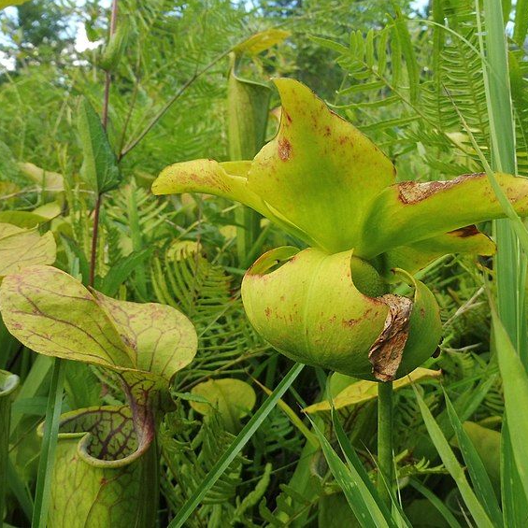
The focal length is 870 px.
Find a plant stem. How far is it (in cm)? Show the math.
Position in the image: (385, 441)
Edges: (384, 382), (386, 502)
Span in the image = √((386 − 384)² + (502 − 382)²) = 120 px
True span ≈ 2.7 cm
Distance = focal length × true span / span in the image = 870 × 2.7 / 120 = 19.6 cm
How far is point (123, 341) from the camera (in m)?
0.25
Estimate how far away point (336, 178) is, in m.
0.19
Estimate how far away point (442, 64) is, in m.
0.26
